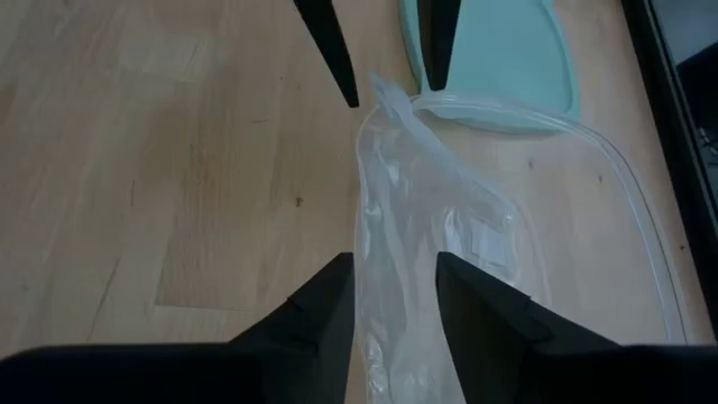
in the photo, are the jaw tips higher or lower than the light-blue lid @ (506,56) lower
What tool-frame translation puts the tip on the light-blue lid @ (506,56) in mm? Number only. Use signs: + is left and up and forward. -105, +64, +218
